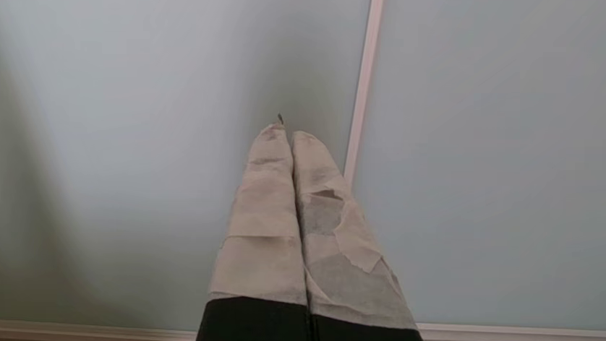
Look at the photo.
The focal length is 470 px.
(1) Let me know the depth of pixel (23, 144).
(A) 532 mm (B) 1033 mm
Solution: (A)
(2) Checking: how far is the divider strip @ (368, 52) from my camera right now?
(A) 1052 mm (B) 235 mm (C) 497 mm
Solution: (C)
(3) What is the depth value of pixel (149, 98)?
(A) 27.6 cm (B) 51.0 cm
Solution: (B)
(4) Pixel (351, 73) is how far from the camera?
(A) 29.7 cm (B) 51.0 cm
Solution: (B)
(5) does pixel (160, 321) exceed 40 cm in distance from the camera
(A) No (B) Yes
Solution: (B)
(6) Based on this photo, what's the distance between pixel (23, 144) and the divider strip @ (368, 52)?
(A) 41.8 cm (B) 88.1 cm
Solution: (A)
